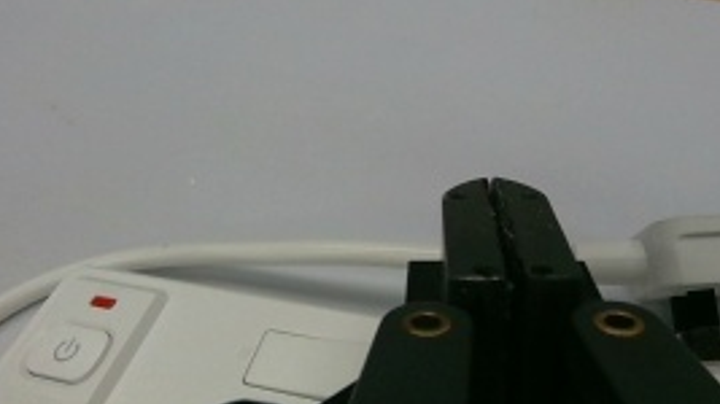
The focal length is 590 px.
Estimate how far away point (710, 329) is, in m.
0.137
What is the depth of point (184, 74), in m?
0.257
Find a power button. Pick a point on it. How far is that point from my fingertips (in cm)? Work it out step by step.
Where the fingertips would meet: at (485, 225), depth ≈ 11.2 cm
Power button: at (71, 346), depth ≈ 13.6 cm
Ahead = object depth - fingertip depth = 13.6 - 11.2 = 2.4 cm
Right of the fingertips ≈ -9.4 cm
Down from the fingertips ≈ 3.0 cm
Total distance = √(ahead² + right² + down²) = √(2.4² + (-9.4)² + 3.0²) = 10.2 cm
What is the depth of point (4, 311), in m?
0.171
